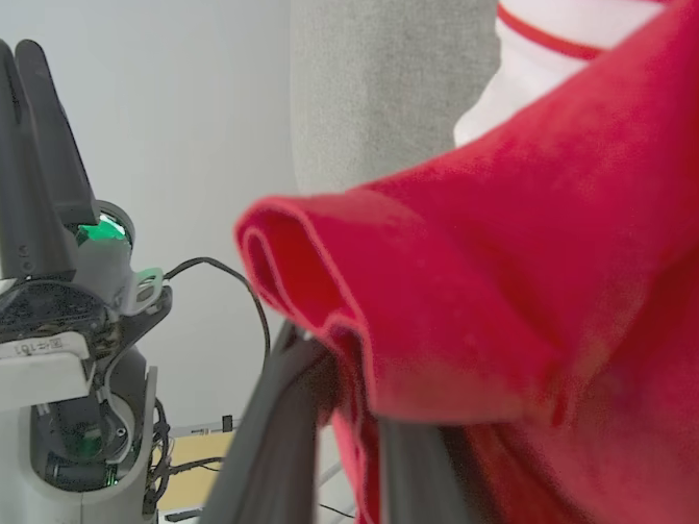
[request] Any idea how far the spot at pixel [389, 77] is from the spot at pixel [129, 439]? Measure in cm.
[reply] About 20.1 cm
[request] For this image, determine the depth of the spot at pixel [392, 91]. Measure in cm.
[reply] About 23.1 cm
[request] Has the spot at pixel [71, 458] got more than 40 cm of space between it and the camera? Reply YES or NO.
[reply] NO
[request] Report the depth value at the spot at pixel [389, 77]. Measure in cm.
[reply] About 23.2 cm
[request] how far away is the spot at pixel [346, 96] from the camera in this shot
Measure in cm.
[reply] About 28.6 cm
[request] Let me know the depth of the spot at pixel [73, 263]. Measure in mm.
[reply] About 191 mm
